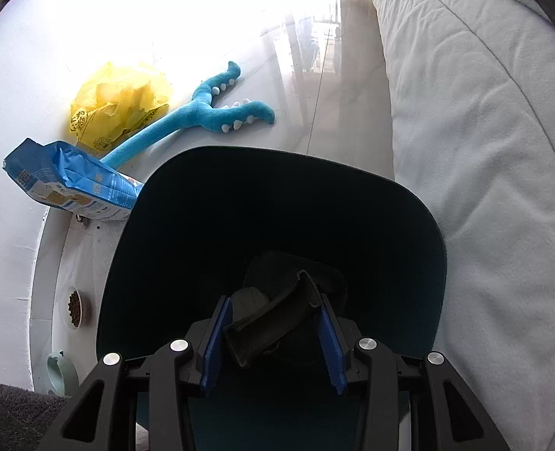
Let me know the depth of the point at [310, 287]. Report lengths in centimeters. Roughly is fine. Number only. 11
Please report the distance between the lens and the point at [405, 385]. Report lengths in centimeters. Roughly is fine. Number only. 6
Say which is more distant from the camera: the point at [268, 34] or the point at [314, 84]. point at [268, 34]
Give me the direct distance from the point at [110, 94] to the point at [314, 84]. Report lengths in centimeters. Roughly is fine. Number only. 56
